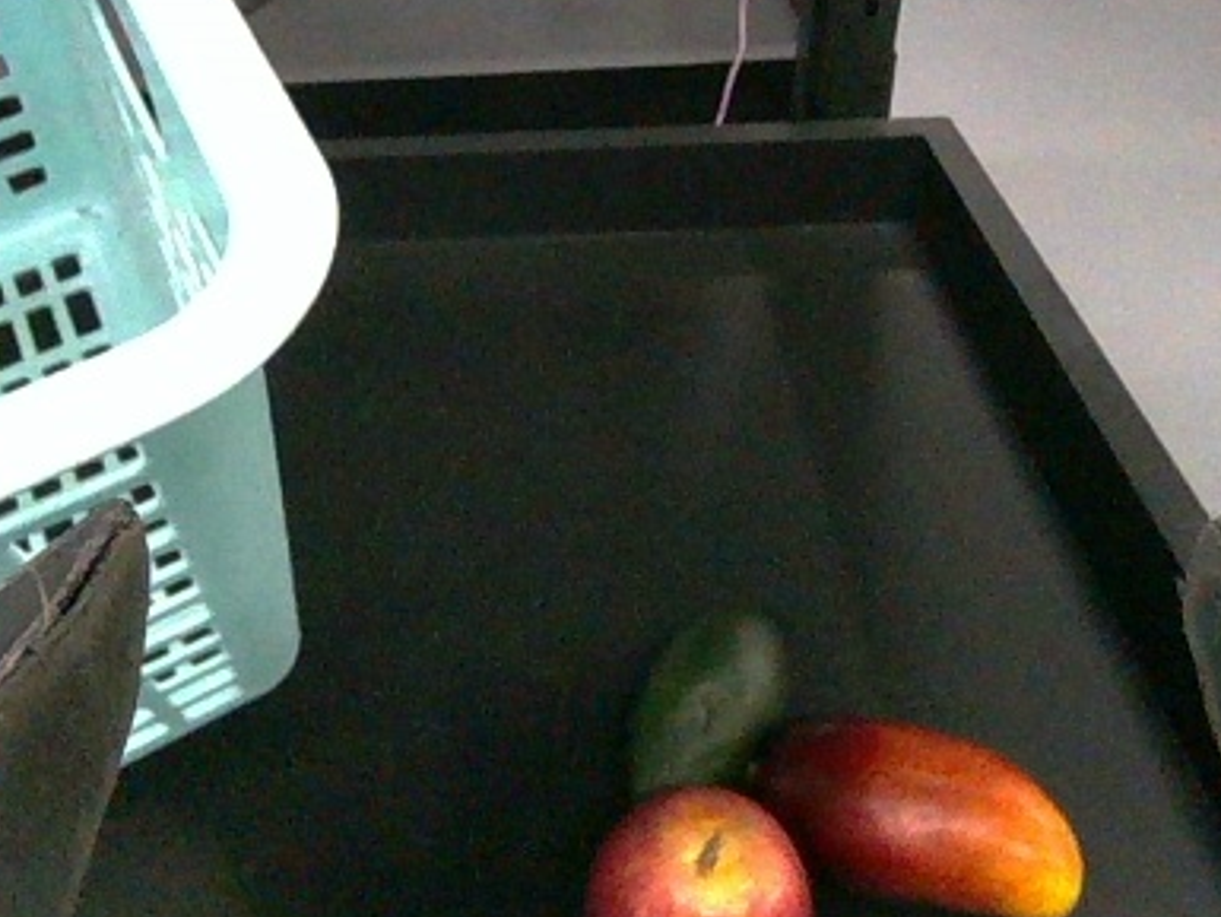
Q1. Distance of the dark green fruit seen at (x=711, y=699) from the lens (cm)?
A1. Its depth is about 50.3 cm.

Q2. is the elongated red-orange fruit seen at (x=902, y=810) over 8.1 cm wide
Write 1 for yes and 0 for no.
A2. 0

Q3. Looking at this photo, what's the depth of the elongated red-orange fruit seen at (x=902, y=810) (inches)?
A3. Approximately 18.1 in.

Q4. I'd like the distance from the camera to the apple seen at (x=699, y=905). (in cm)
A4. It's about 41.6 cm away.

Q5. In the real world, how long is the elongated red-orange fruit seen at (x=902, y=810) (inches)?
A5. 4.6 in.

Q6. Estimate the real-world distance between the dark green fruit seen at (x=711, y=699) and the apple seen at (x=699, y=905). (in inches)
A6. About 3.8 in, straight-line.

